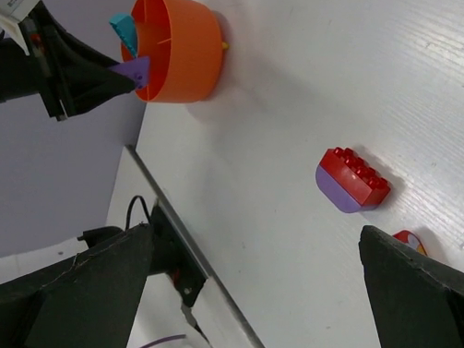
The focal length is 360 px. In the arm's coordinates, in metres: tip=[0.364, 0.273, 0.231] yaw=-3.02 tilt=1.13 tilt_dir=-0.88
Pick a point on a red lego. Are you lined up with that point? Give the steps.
Red lego: pixel (345, 166)
Going straight down, the gripper lands at: (460, 209)
Offset right in the picture ≈ -0.090 m
Offset up in the picture ≈ 0.036 m
Picture right, in the arm's axes = (cos(yaw), sin(yaw)) = (cos(-3.02), sin(-3.02)) = (-0.993, -0.121)
Picture up, in the arm's axes = (-sin(yaw), cos(yaw)) = (0.121, -0.993)
Move = offset right · picture right + offset up · picture up = -0.090 · (-0.993, -0.121) + 0.036 · (0.121, -0.993) = (0.094, -0.025) m
Goal = tip + move = (0.364, 0.273) + (0.094, -0.025) = (0.458, 0.248) m
Length of the move = √(0.094² + (-0.025)²) = 0.097 m
Lined up (within 0.02 m)? 0.097 ≥ 0.02, so no
